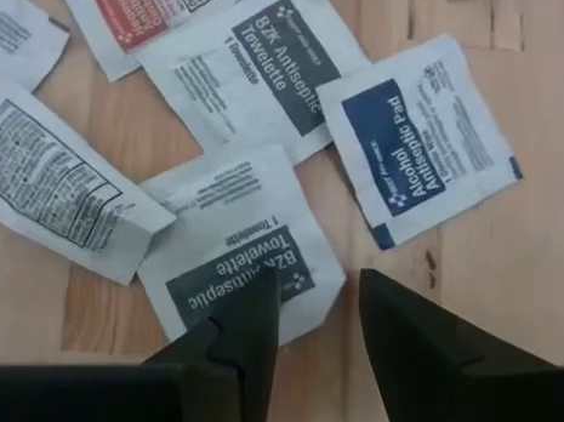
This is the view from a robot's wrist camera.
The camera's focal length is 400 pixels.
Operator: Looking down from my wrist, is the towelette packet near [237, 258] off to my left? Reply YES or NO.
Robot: YES
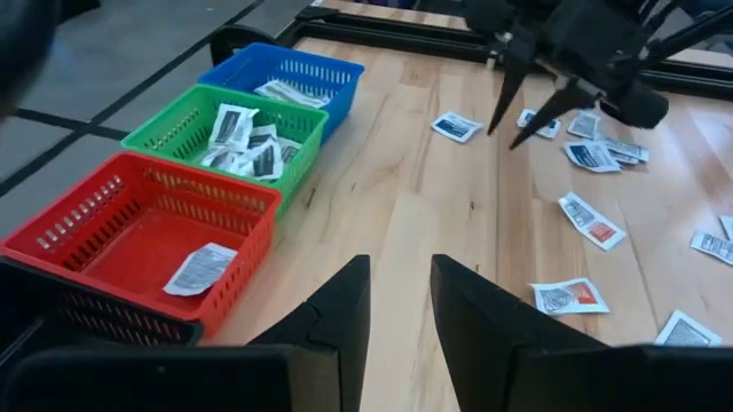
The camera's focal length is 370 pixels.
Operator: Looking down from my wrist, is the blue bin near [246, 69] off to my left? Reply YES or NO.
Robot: YES
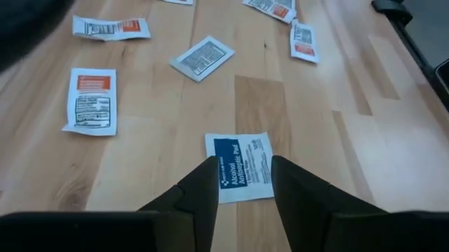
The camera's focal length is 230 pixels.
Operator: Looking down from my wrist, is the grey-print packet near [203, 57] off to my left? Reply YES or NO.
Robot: YES
